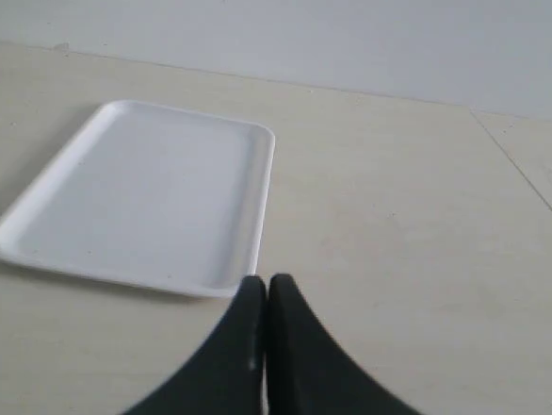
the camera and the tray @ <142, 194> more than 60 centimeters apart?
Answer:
nope
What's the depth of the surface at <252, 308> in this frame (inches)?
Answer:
3.8
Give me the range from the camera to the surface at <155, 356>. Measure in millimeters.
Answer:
295
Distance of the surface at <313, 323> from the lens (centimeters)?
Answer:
9.3
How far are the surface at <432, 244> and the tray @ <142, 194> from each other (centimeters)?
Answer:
26.5
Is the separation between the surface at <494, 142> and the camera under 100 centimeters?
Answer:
yep
